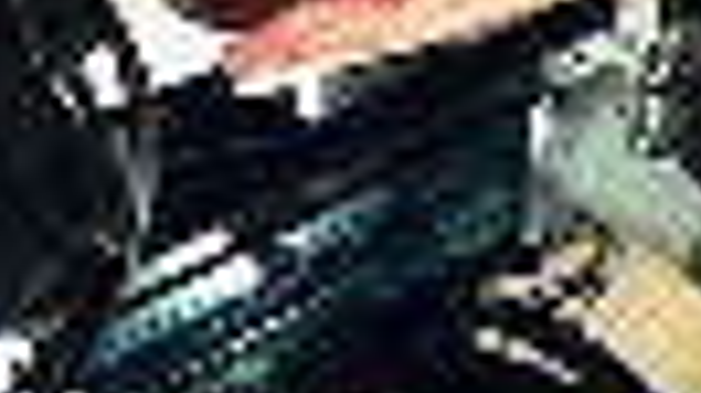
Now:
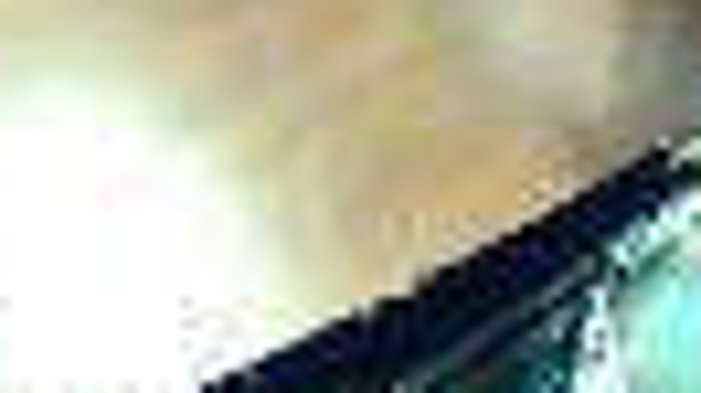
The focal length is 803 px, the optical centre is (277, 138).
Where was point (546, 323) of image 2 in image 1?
[484, 133]
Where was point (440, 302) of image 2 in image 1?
[365, 111]
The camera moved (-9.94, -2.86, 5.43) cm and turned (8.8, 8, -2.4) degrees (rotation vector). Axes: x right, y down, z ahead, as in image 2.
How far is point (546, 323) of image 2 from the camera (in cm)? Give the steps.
Match in image 1: (484, 133)
Lens distortion: too large to triangulate
Depth by eye ≈ 44.1 cm
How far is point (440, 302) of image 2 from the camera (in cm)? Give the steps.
Match in image 1: (365, 111)
Lens distortion: small
Without the rotation = (365, 111) rotated by (-8.8, -8, 2.4) degrees = (251, 236)
Shift in x = 251 - 440 = -189 px
Pixels from centre = 251 - 277 = -26 px
Depth = (focal length × move right - pixels from centre × move ahead) / shift = (803 × (-9.94) - (-26) × 5.43) / (-189) = (-7981.82 - (-141.18)) / (-189) = -7840.64 / (-189) = 41.5 cm
